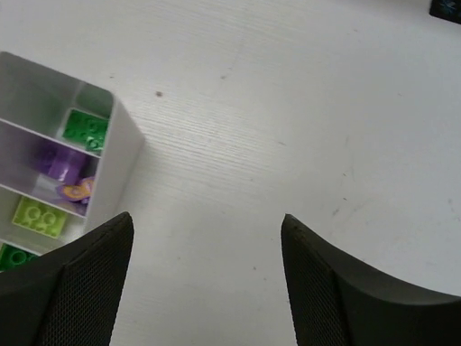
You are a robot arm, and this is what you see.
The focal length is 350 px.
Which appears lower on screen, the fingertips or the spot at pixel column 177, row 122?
The fingertips.
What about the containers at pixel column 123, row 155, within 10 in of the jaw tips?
Yes.
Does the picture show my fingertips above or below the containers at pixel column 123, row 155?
Below.
